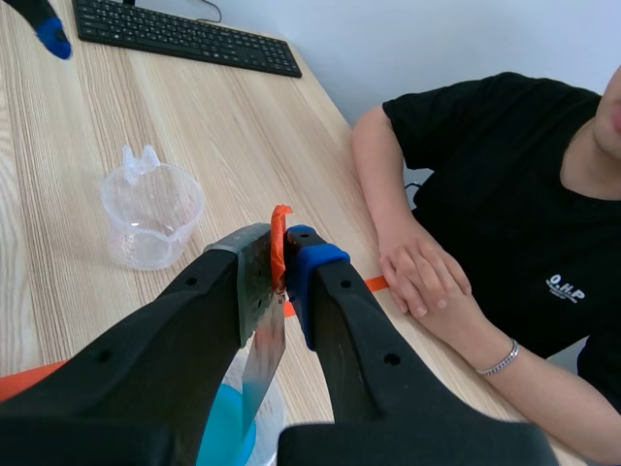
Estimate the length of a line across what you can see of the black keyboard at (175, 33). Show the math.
Physical size ≈ 40.3 cm
Opposite edges: (75, 16), (291, 54)
Size in pixels = sqrt((291 - 75)^2 + (54 - 16)^2) = 219 px
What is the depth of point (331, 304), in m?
0.085
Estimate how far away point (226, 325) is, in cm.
9.8
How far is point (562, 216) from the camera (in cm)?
53.6
